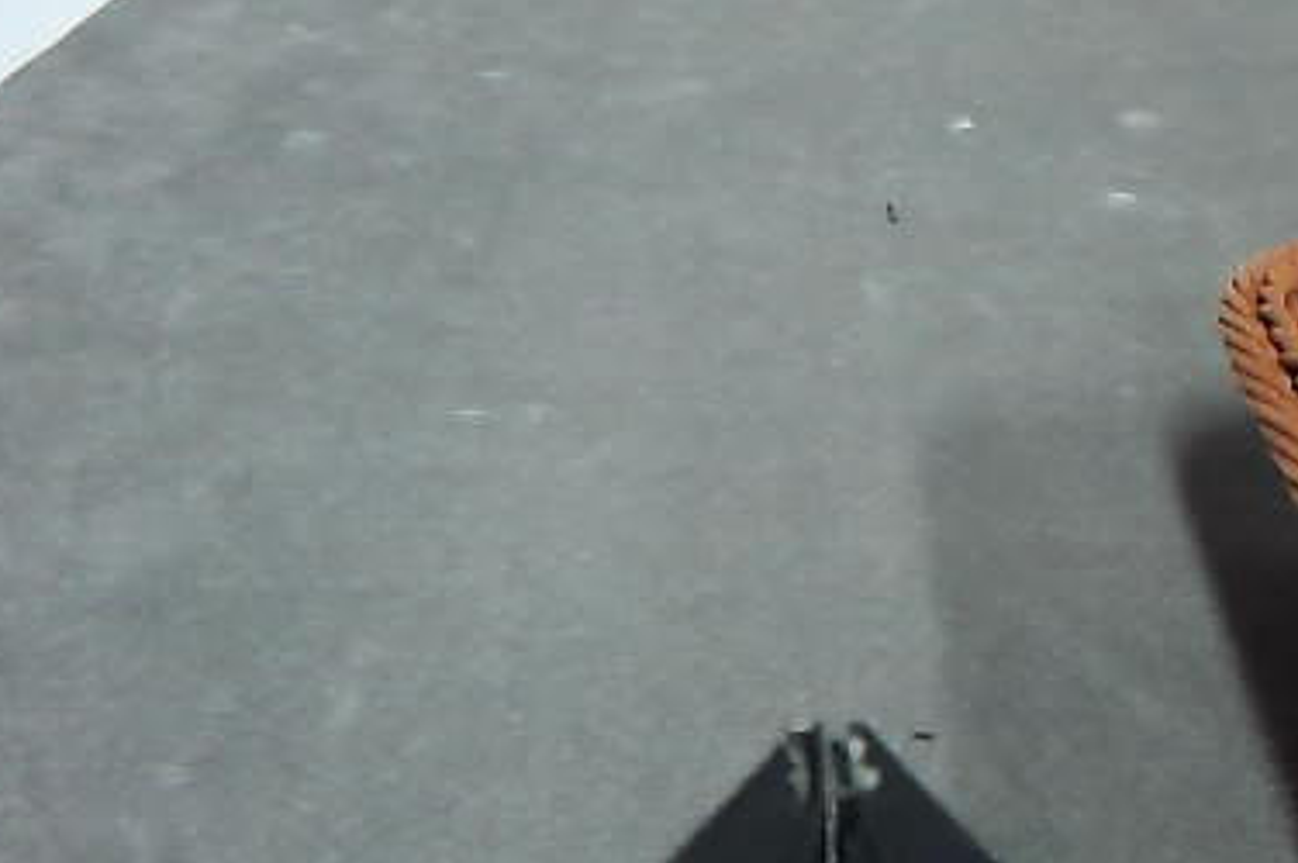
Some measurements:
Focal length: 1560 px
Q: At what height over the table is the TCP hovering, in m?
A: Roughly 0.117 meters
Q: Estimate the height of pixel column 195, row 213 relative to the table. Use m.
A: Roughly 0.000 meters
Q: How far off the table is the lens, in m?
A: Roughly 0.212 meters
